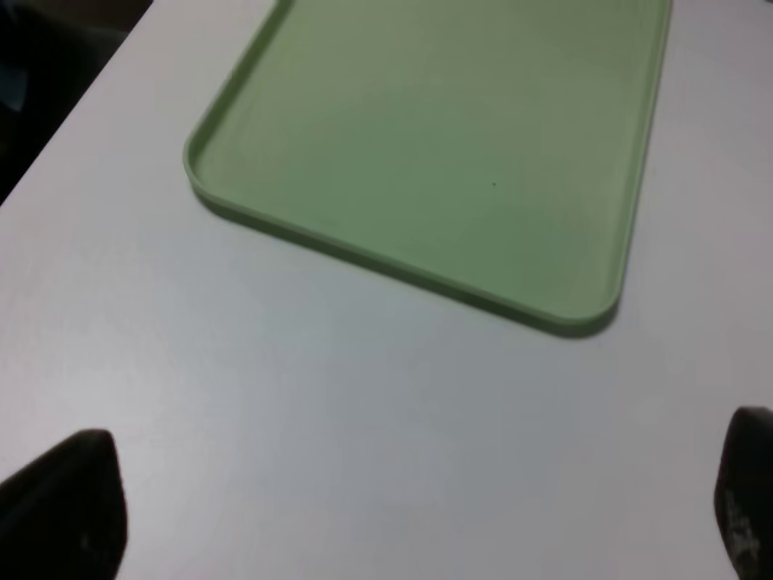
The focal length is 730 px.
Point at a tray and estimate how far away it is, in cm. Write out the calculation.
Position in the image: (447, 134)
Edges: (219, 96), (642, 172)
Apparent size = √((642 − 219)² + (172 − 96)²) = 430 px
Real size ≈ 26.2 cm
Distance from the camera = focal length × real size ÷ apparent size = 730 × 26.2 ÷ 430 = 44.5 cm
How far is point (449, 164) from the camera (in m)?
0.449
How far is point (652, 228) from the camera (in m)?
0.445
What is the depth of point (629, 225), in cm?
43.4
